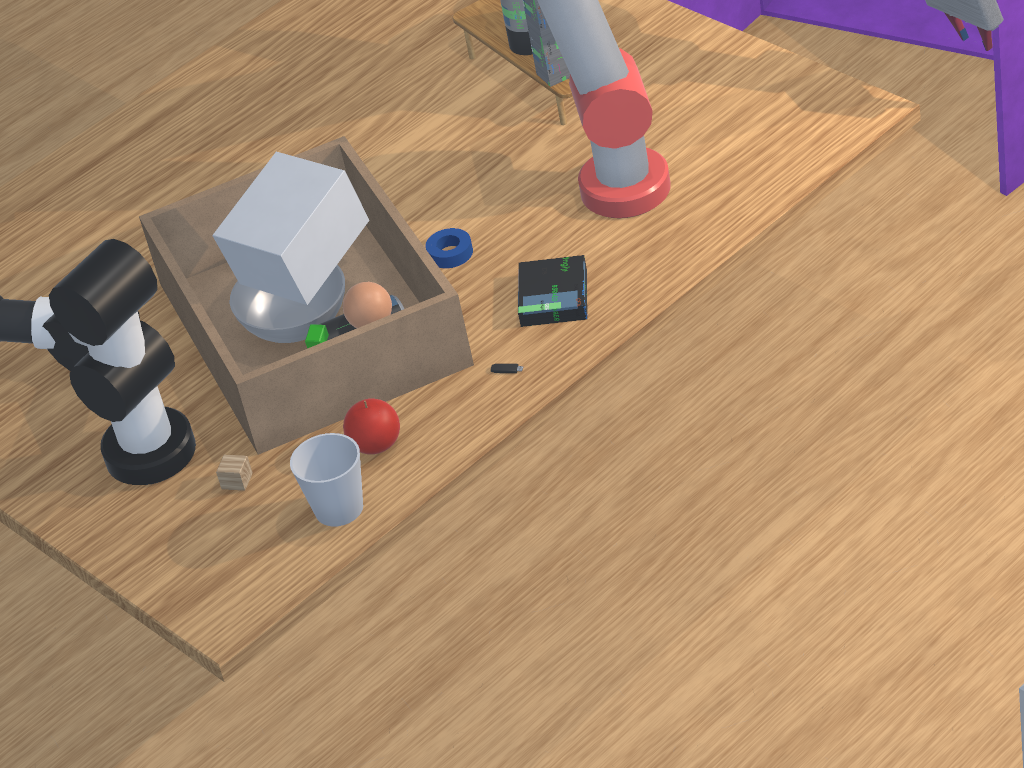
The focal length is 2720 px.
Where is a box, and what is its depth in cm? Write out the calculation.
Location: (291, 227)
Endpoints: (248, 286), (334, 168)
Span in pixels = √((334 − 248)² + (286 − 168)²) = 146 px
Physical span ≈ 19.2 cm
Depth = focal length × physical span ÷ span in pixels = 2720 × 19.2 ÷ 146 = 357.7 cm
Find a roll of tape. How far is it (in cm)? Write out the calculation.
Location: (446, 241)
Endpoints: (430, 254), (470, 241)
Span in pixels = √((470 − 430)² + (254 − 241)²) = 42 px
Physical span ≈ 5.6 cm
Depth = focal length × physical span ÷ span in pixels = 2720 × 5.6 ÷ 42 = 362.7 cm
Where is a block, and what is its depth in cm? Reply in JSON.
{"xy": [316, 335], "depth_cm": 343.7}
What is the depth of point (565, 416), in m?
4.35
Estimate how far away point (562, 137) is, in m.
3.81
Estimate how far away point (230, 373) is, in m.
3.36
